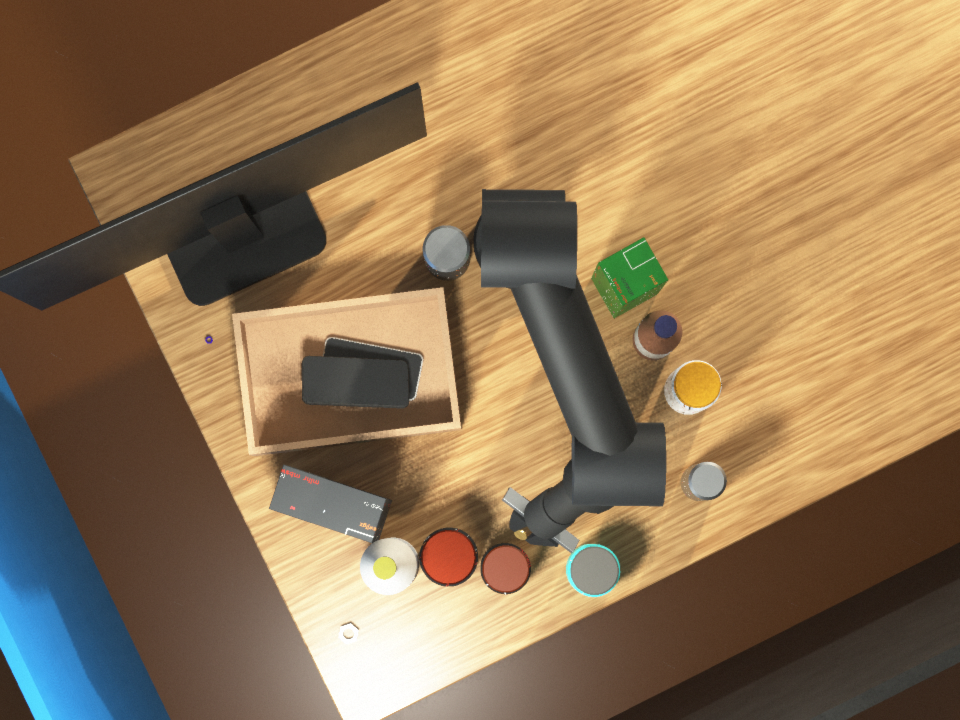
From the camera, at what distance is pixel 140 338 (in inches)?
158.04

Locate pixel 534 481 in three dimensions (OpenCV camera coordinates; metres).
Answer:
(0.078, 0.174, 3.339)

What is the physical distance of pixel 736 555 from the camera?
398.8cm

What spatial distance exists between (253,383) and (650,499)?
0.72 m

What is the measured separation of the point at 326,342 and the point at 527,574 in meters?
0.45

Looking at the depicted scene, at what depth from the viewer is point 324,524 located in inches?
122.96

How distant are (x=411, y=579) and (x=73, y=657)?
0.59 meters

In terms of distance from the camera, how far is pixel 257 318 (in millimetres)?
3292

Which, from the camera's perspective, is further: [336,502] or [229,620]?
[229,620]

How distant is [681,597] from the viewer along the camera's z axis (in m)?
3.98

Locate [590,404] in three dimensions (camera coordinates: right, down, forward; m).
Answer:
(0.135, 0.054, 2.835)

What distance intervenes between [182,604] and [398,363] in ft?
2.84

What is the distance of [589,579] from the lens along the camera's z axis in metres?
3.23

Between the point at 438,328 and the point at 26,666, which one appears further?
the point at 438,328

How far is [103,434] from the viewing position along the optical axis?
13.132 feet

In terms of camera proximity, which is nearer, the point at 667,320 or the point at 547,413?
the point at 667,320

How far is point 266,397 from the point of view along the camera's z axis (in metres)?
3.35
